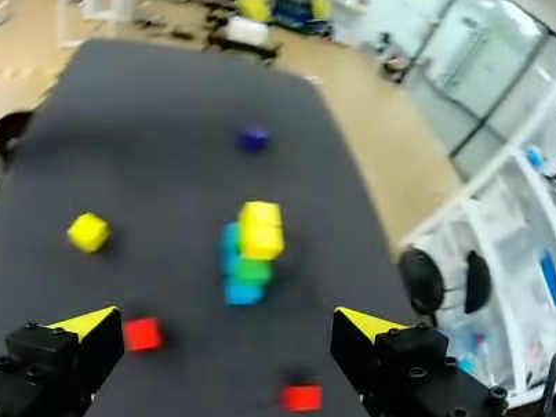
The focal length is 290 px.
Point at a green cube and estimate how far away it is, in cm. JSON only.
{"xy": [251, 271], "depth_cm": 32.5}
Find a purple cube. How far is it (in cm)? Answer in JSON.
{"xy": [251, 137], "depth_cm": 52.0}
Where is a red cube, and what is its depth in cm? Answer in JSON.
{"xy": [301, 398], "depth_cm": 28.4}
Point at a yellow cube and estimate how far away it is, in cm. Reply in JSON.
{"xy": [88, 232], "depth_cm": 31.5}
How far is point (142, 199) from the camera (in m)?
0.40
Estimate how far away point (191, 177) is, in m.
0.45
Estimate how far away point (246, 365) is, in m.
0.32
